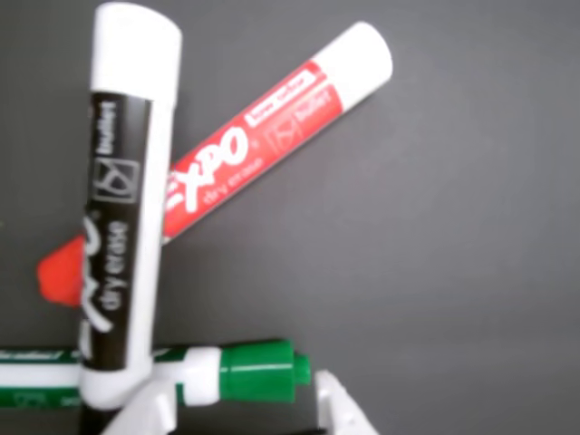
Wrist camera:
Operator: What is the depth value of the black marker @ (122,227)? Use millimetres.
Robot: About 80mm.
Operator: How far into the scene is pixel (149,97), counting from the camera? Use millimetres.
Robot: About 76mm.
Operator: Is pixel (469,225) more in the foreground than pixel (115,406)?
Robot: No.
Operator: Compute the norm of the vector from the red marker @ (264,146) to pixel (280,207). Use millimetres.
Robot: About 28mm.
